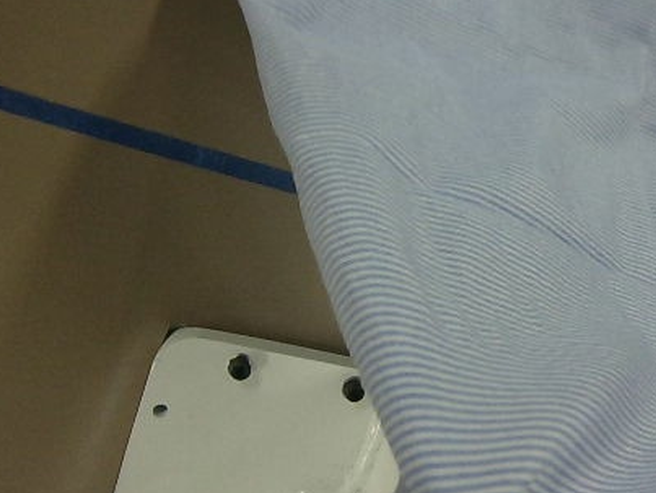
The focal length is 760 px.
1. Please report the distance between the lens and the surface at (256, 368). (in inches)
15.2 inches.
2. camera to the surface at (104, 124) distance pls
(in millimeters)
343 millimeters.
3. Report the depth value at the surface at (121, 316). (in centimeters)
37.2 centimeters.
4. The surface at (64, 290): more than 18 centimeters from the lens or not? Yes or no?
Yes.
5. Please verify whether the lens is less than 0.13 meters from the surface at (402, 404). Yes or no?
No.
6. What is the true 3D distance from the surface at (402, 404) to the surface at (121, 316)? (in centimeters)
23.7 centimeters.
